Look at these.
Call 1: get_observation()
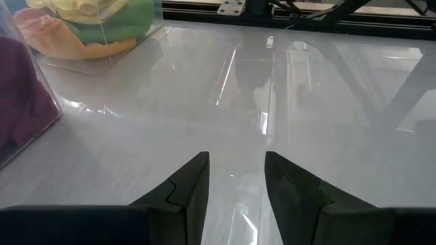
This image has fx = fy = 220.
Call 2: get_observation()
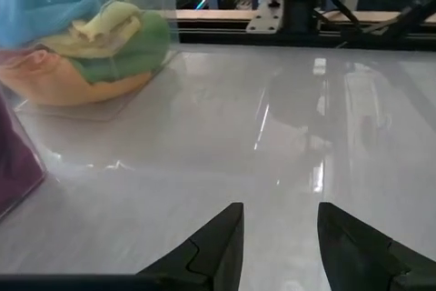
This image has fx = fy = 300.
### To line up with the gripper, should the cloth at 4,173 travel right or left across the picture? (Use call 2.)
Right.

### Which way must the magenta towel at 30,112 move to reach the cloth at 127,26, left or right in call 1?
Right.

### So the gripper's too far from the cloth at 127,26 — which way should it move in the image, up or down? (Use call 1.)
Up.

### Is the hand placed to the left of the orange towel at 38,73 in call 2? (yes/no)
No.

